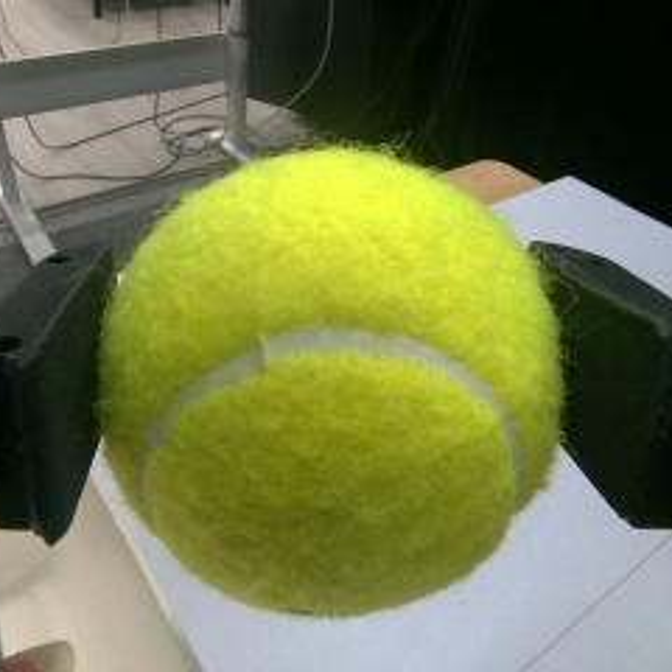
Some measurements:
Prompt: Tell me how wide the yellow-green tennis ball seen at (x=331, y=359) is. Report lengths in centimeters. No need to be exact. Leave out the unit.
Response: 7

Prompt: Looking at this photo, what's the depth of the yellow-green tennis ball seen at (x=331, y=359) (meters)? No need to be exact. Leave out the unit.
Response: 0.07

